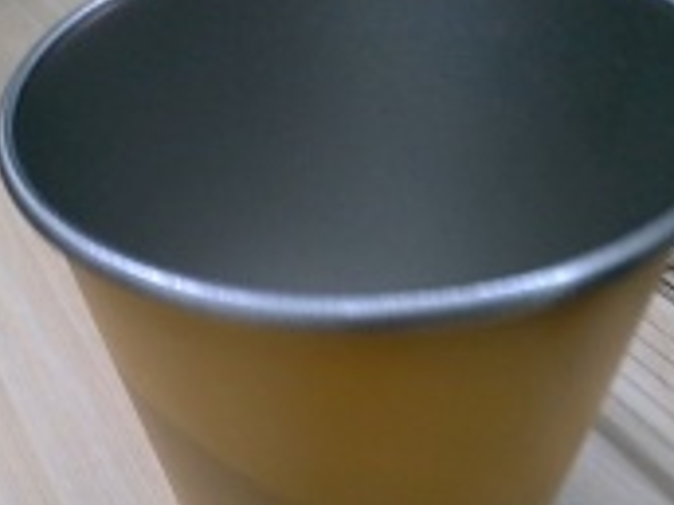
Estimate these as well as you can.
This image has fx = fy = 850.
(1) what depth is the cup near (382, 303) at
Roughly is fine. Write numbers in words.
Solution: Seven centimetres
(2) what depth is pixel (197, 295) at
Roughly is fine. Write numbers in words.
Solution: Seven centimetres
(3) what depth is pixel (444, 115) at
Roughly is fine. Write numbers in words.
Solution: Fourteen centimetres
(4) what depth is pixel (166, 389) at
Roughly is fine. Write numbers in words.
Solution: Nine centimetres
(5) what depth is pixel (581, 56) at
Roughly is fine. Write numbers in words.
Solution: Twelve centimetres
(6) what depth is pixel (656, 174) at
Roughly is fine. Write numbers in words.
Solution: Eleven centimetres
(7) Camera-to-pixel (307, 209) range? Roughly is fine. Write numbers in words.
Solution: Fifteen centimetres
